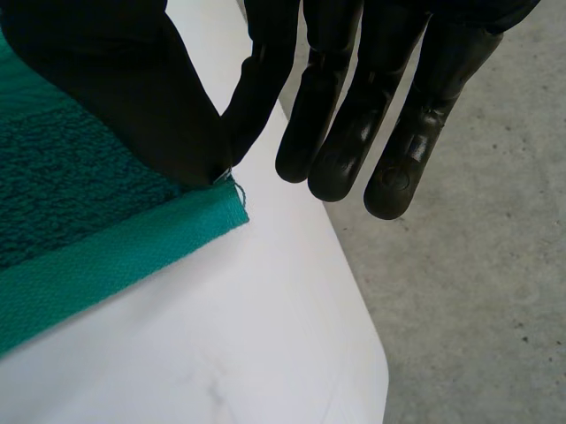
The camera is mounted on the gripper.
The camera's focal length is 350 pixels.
Along the viewing direction, how far away is pixel (x=283, y=396), in cm? No need to be exact. -> Around 30 cm.
Pixel (x=210, y=410) to pixel (x=268, y=238), how far, in cm? No need to be exact. -> Around 18 cm.
Give a pixel on the white table, and its distance along the optical axis in cm. It may not be in the frame, in which case answer 'none'. -> (x=221, y=344), 26 cm
Where in the image do you see the grey concrete floor, and how far from the camera (in cm)? It may not be in the frame, in which case answer 'none'. -> (x=478, y=291), 52 cm
